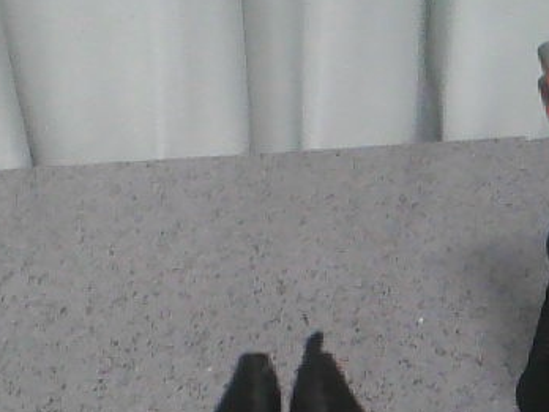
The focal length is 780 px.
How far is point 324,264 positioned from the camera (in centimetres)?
47.4

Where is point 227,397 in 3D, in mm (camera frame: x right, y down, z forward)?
(-6, 24, 97)

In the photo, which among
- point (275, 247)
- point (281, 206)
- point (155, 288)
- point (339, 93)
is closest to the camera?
point (155, 288)

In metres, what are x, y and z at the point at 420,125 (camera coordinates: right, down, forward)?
(0.116, -0.064, 0.616)

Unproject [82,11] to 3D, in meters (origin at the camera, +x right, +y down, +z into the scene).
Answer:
(-0.129, -0.131, 0.524)

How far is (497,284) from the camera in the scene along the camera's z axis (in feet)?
1.513

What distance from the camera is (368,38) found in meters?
0.551

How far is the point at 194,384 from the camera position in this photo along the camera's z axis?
1.285ft

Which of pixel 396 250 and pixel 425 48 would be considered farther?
pixel 425 48

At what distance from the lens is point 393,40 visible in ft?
1.836

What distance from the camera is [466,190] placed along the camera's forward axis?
0.547m

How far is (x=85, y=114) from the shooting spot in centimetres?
56.7

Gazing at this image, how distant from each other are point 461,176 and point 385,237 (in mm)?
100

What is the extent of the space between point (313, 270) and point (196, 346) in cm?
9.2

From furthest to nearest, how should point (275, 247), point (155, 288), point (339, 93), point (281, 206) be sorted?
point (339, 93)
point (281, 206)
point (275, 247)
point (155, 288)

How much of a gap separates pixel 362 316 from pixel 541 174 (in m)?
0.215

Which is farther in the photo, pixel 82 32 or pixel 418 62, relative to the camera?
pixel 418 62

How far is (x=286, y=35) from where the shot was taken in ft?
1.831

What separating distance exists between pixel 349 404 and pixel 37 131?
0.514m

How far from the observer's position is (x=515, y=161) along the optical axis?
581 millimetres

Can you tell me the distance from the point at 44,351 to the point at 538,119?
16.03 inches

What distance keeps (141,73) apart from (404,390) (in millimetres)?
289

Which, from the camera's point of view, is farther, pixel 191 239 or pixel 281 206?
pixel 281 206
